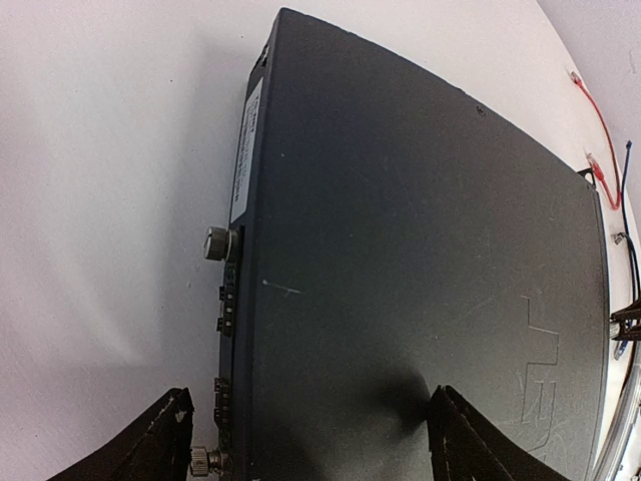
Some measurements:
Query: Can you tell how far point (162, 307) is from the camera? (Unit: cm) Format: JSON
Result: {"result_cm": 10.9}
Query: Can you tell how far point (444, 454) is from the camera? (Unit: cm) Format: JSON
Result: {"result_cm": 7.9}
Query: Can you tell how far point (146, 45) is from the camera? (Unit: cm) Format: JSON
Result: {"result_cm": 11.9}
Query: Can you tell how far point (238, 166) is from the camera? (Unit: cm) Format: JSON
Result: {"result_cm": 11.6}
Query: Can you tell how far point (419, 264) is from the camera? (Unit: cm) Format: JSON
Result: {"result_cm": 10.4}
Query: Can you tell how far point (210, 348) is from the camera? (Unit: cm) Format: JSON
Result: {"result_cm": 11.3}
